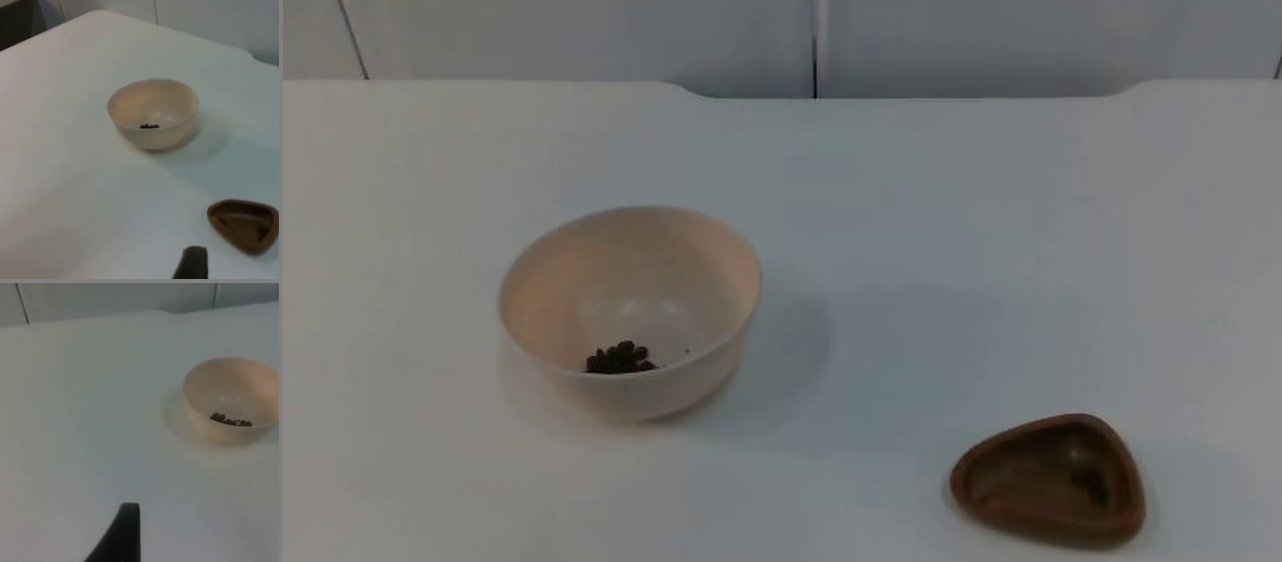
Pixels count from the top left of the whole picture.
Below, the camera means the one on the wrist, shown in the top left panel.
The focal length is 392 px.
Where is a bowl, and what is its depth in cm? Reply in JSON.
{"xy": [153, 112], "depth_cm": 68.4}
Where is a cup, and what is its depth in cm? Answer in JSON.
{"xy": [244, 225], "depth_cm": 51.1}
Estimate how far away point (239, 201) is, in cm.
51.8
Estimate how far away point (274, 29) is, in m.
0.821
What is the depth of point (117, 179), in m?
0.589
